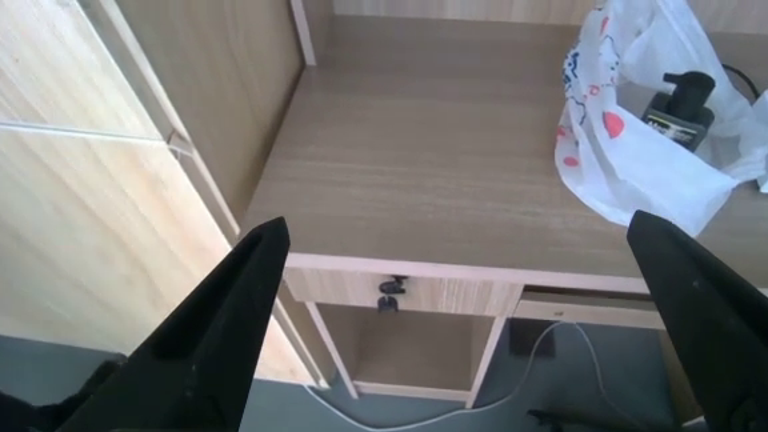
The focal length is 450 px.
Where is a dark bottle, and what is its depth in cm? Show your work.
Location: (678, 115)
Edge pixels: (661, 92), (713, 120)
Size in pixels = √((713 − 661)² + (120 − 92)²) = 59 px
Physical size ≈ 5.5 cm
Distance = focal length × physical size / size in pixels = 450 × 5.5 / 59 = 41.9 cm
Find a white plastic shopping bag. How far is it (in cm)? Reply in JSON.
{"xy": [627, 171], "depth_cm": 43.7}
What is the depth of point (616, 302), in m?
0.520
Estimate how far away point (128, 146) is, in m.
0.395
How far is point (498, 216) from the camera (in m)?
0.473
